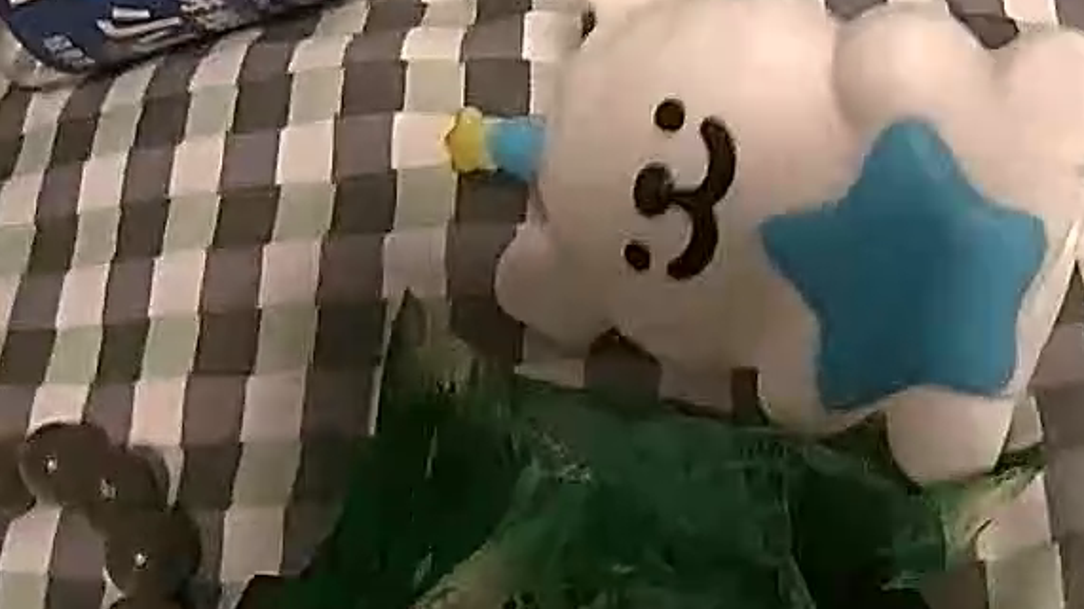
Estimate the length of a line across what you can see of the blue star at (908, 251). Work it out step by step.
Real span ≈ 2.6 cm
Edge pixels: (869, 148), (962, 391)
Apparent span = √((962 - 869)² + (391 - 148)²) = 260 px
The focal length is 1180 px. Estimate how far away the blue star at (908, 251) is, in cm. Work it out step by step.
Depth = focal length × real span / apparent span = 1180 × 2.6 / 260 = 11.8 cm
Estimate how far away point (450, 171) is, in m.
0.168
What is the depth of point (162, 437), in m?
0.156
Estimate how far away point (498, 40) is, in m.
0.179
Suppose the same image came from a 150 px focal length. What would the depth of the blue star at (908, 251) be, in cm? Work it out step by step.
Depth = focal length × real span / apparent span = 150 × 2.6 / 260 = 1.5 cm
